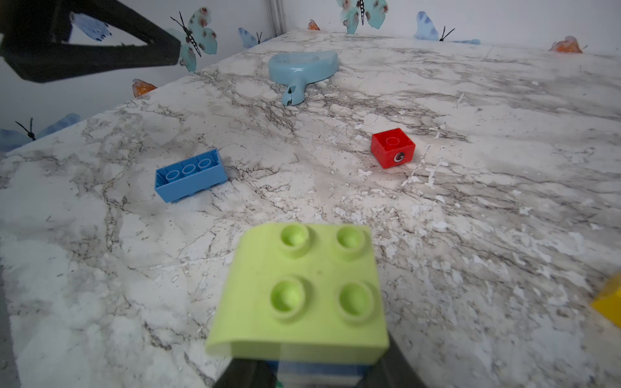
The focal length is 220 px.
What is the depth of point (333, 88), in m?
0.365
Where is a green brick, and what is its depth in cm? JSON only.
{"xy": [277, 307], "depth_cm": 5.8}
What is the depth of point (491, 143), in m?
0.236
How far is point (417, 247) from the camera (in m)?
0.168
